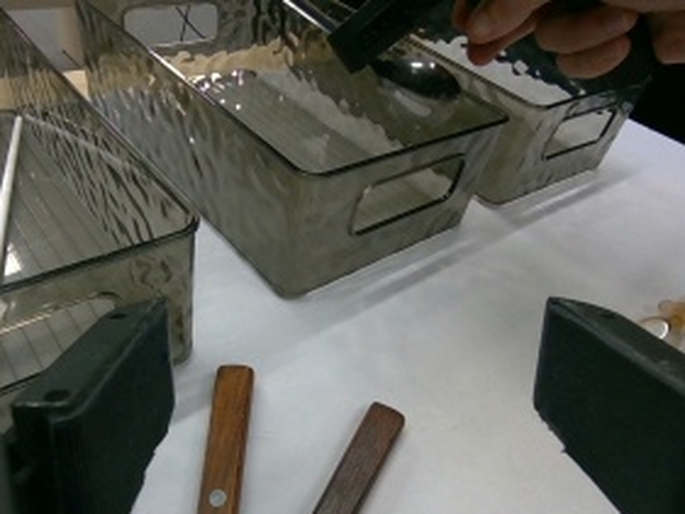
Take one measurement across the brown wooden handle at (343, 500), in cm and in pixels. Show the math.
Physical span: about 1.5 cm
Endpoints: (324, 490), (360, 510)
Apparent span = sqrt((360 - 324)^2 + (510 - 490)^2) = 41 px
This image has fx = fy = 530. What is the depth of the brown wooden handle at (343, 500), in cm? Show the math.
Depth = focal length * physical span / apparent span = 530 * 1.5 / 41 = 19.4 cm
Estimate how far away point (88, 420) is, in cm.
6.6
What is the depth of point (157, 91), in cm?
30.3
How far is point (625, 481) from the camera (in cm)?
7.9
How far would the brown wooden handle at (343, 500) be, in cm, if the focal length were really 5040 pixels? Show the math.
Depth = focal length * physical span / apparent span = 5040 * 1.5 / 41 = 184.4 cm
